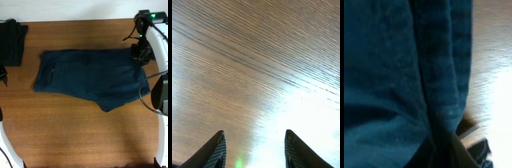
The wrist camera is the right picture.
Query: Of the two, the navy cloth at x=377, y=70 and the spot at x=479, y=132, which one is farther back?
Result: spot at x=479, y=132
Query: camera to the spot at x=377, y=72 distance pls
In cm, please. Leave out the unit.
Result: 16.8
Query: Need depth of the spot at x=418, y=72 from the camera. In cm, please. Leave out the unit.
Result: 16.2
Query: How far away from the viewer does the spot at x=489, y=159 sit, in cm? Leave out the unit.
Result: 24.0
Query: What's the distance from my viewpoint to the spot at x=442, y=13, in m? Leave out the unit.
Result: 0.136
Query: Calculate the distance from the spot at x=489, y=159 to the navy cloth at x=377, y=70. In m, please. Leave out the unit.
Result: 0.221
